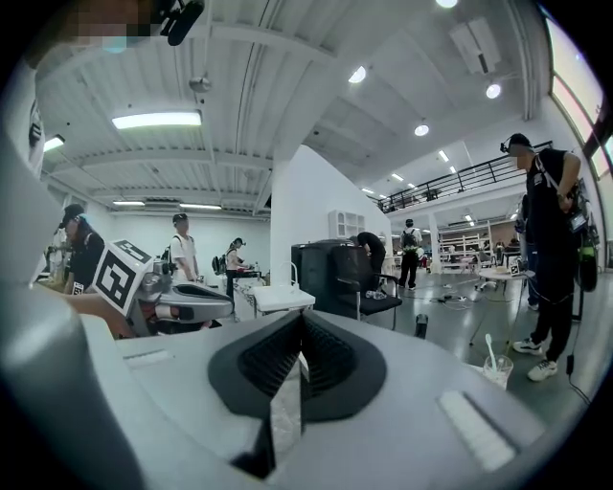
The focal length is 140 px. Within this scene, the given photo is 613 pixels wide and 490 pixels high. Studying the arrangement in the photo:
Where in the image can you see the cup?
[500, 372]

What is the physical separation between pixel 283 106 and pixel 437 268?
608.1 cm

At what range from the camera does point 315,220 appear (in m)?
3.12

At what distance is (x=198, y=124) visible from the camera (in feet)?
3.81

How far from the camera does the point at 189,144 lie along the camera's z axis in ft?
5.86

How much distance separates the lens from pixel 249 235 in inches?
186.48

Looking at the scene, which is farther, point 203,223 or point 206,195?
point 203,223

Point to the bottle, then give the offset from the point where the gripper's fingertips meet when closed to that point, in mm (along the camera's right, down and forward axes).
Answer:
(421, 327), offset (430, 258, 278)

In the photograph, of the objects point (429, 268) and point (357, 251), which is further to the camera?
point (429, 268)

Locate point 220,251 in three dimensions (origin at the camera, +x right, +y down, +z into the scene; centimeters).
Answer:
(-265.4, 34.8, 432.0)

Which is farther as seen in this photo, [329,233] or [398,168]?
[398,168]

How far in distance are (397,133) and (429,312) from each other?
250.08 inches

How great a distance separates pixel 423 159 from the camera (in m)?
4.55

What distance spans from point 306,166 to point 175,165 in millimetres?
2871

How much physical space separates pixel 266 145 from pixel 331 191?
1.88 meters

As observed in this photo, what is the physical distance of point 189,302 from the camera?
0.465 feet

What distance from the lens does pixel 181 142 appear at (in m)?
1.67

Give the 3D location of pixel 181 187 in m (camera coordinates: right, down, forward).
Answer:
(-3.304, -1.454, 3.138)

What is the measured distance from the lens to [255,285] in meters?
1.95
